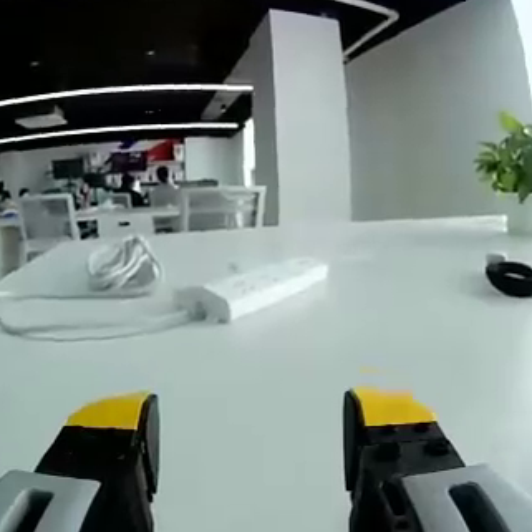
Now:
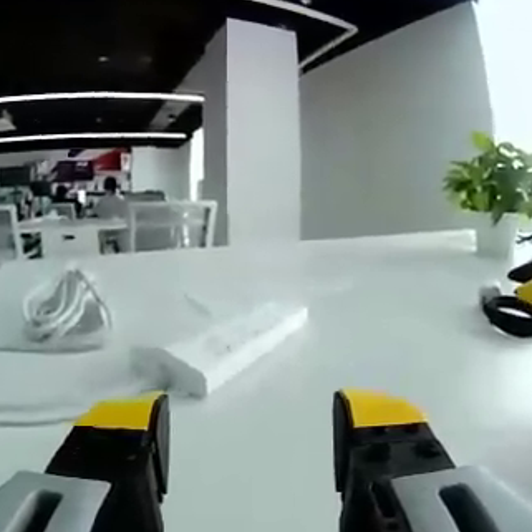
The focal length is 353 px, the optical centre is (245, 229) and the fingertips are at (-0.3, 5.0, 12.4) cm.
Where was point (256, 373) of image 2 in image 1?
[278, 312]
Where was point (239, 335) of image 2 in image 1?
[264, 281]
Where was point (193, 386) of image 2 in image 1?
[222, 314]
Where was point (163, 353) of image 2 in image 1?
[201, 291]
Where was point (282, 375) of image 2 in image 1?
[302, 319]
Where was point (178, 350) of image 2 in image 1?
[213, 285]
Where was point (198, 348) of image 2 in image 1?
[229, 285]
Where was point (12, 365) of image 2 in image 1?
[77, 306]
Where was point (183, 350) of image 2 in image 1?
[216, 285]
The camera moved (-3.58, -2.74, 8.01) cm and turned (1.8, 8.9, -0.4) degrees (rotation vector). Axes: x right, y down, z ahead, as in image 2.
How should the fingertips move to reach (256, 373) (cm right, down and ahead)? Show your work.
In image 1: (278, 312)
Lens distortion: too large to triangulate
Depth by eye ≈ 29.1 cm
Right of the camera ≈ 0.9 cm
Down from the camera ≈ 12.7 cm
From the fingertips = (right, down, depth) − fingertips = (0.9, 12.7, 29.1) − (-0.3, 5.0, 12.4) = (1.2, 7.7, 16.7) cm
Between the fingers? no
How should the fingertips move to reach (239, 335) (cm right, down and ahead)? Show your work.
In image 1: (264, 281)
Lens distortion: too large to triangulate
Depth by eye ≈ 31.6 cm
Right of the camera ≈ -0.6 cm
Down from the camera ≈ 9.8 cm
From the fingertips = (right, down, depth) − fingertips = (-0.6, 9.8, 31.6) − (-0.3, 5.0, 12.4) = (-0.3, 4.8, 19.2) cm
Between the fingers? no
